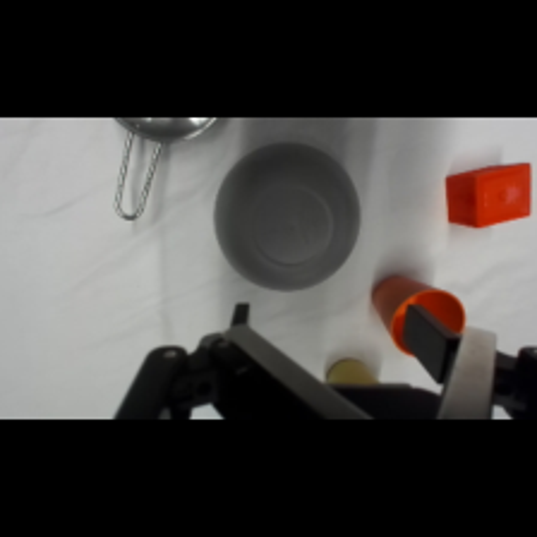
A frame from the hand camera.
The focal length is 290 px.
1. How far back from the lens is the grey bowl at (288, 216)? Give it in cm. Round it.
30 cm
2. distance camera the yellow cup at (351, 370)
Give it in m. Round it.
0.39 m
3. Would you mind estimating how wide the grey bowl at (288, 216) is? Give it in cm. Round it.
16 cm
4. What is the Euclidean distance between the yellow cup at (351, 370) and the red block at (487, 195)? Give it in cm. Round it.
26 cm
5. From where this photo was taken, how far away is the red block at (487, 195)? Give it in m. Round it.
0.31 m
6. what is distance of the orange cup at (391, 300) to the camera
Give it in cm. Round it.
33 cm
